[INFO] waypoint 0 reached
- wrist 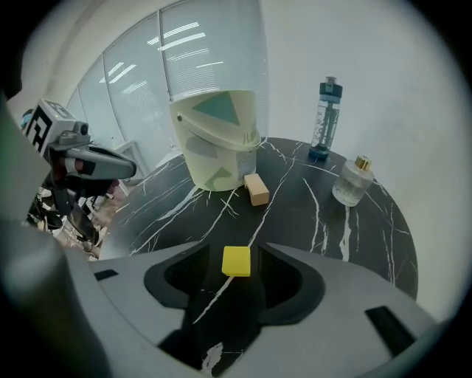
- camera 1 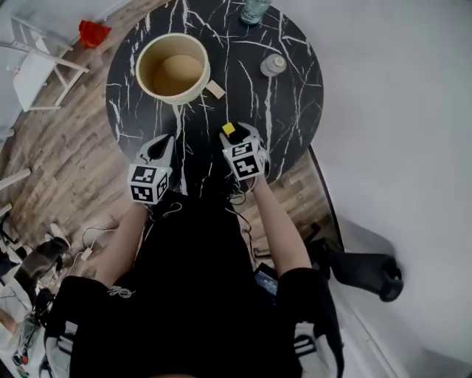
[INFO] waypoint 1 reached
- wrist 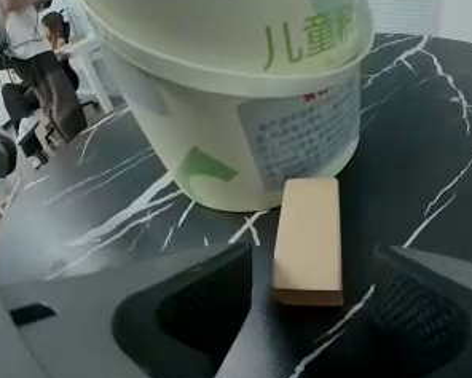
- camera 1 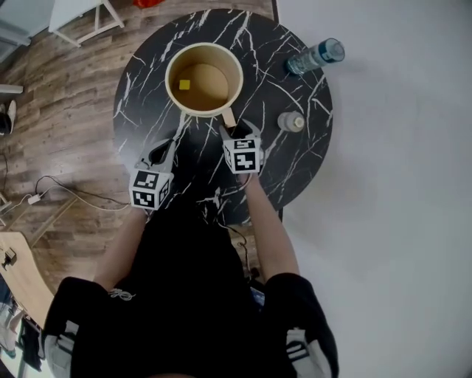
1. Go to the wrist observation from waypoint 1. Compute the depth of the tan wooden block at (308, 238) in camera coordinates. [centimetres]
About 11.1 cm.
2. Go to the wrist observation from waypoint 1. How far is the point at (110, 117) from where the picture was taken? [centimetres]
Close to 36.6 cm.
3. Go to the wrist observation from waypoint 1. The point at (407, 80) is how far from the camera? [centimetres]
Around 20.5 cm.
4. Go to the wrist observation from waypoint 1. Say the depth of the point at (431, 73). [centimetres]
19.7 cm from the camera.
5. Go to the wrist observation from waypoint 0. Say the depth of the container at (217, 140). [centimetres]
It's about 16.9 cm away.
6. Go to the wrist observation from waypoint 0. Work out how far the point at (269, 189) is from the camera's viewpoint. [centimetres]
Looks like 23.5 cm.
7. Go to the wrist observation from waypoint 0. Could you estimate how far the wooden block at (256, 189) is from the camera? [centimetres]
19.6 cm.
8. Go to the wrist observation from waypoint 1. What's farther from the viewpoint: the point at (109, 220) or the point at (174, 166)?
The point at (109, 220), it's more distant.
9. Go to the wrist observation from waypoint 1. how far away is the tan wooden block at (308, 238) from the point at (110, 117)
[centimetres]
Around 36.5 cm.
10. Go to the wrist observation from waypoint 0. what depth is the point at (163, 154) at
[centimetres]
Roughly 146.7 cm from the viewpoint.
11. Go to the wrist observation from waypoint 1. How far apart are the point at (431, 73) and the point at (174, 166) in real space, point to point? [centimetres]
It comes to 29.2 cm.
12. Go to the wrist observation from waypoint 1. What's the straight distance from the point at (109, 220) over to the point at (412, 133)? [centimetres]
Around 26.8 cm.
